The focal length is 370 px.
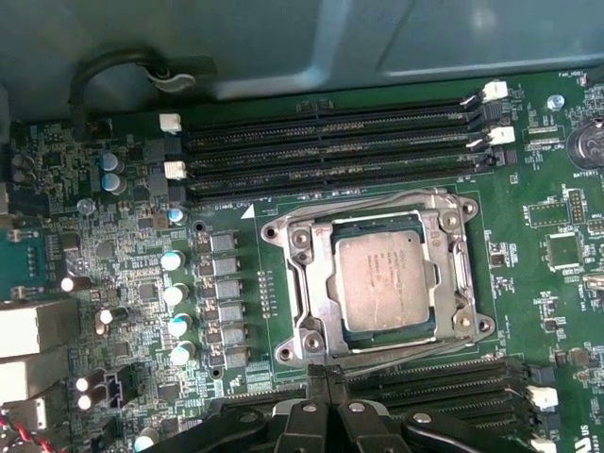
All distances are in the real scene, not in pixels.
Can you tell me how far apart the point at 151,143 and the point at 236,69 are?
0.165 feet

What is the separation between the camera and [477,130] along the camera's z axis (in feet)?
0.566

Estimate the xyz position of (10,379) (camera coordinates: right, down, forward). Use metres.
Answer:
(-0.108, 0.055, 0.137)

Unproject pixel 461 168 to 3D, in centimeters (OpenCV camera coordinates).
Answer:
(7.5, -2.9, 17.5)

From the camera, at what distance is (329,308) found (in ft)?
0.539

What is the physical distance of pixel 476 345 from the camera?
0.175 meters

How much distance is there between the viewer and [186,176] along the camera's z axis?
0.158m

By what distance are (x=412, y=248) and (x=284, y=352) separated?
0.075m

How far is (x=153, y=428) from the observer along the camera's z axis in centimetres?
16.6

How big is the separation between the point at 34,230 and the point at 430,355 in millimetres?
189

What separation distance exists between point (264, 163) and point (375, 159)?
0.167 ft

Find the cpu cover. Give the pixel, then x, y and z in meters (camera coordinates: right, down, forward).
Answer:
(315, 283), at (0.006, 0.023, 0.166)

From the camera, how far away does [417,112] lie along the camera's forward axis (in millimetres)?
175

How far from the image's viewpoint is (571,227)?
180mm

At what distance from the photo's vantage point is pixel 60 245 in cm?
16.7
